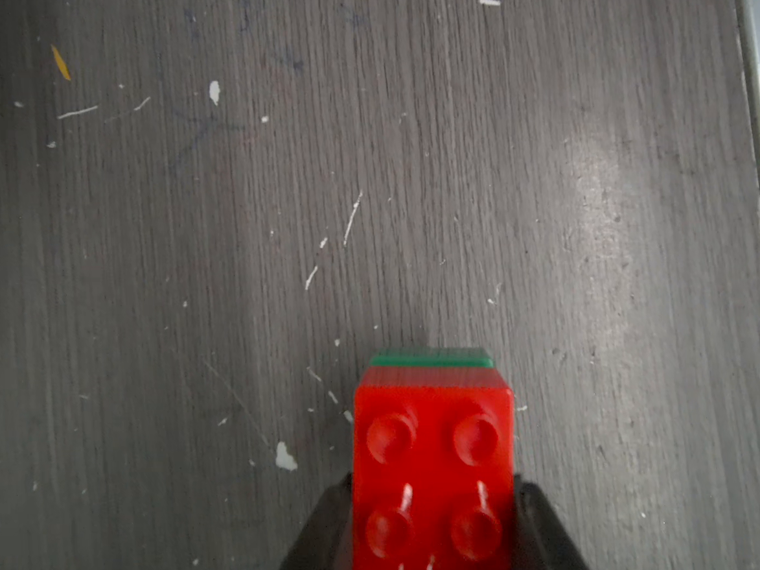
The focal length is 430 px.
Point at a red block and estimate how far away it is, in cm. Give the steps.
Pixel: (435, 416)
Opposite edges: (354, 517), (514, 519)
Apparent span = √((514 − 354)² + (519 − 517)²) = 160 px
Real span ≈ 2.8 cm
Depth = focal length × real span ÷ apparent span = 430 × 2.8 ÷ 160 = 7.5 cm
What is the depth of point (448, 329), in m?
0.168
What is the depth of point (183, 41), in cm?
17.6
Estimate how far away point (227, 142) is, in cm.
17.3
